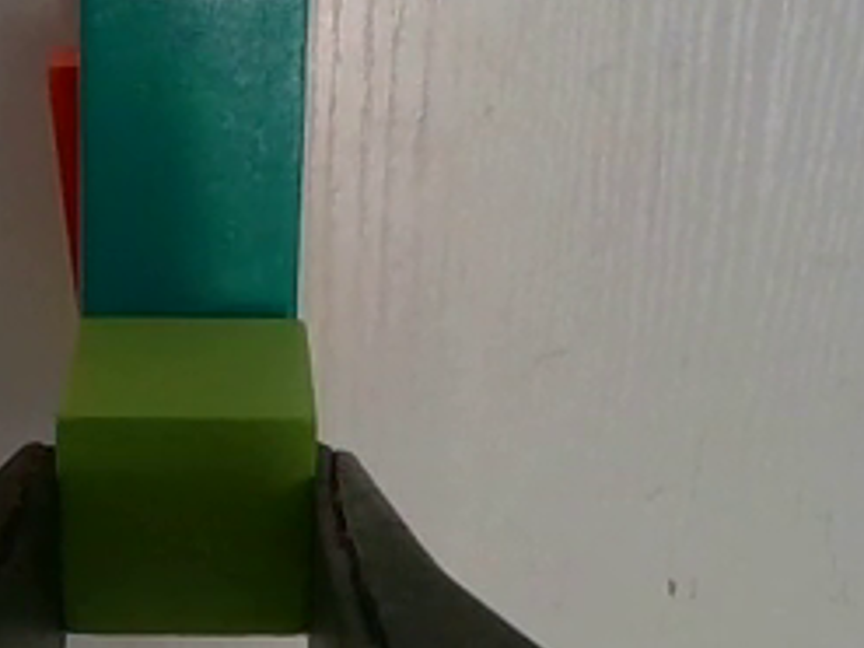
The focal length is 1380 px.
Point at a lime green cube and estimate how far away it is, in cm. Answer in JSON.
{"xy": [190, 411], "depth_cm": 13.4}
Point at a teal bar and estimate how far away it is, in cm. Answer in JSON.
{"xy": [197, 50], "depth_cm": 15.2}
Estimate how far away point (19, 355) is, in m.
0.22
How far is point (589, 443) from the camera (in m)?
0.24
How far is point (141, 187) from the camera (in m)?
0.15
